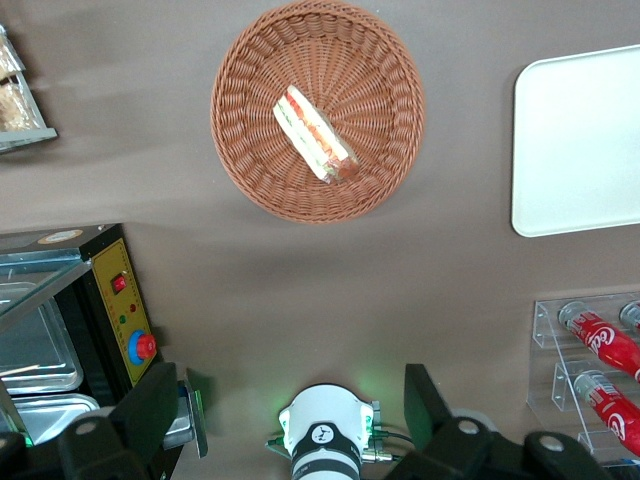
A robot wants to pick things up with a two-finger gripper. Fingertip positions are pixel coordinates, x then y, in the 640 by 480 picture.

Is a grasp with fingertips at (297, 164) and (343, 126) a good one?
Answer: Yes

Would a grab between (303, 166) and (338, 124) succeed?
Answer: Yes

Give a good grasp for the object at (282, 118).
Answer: [[294, 158], [335, 119]]

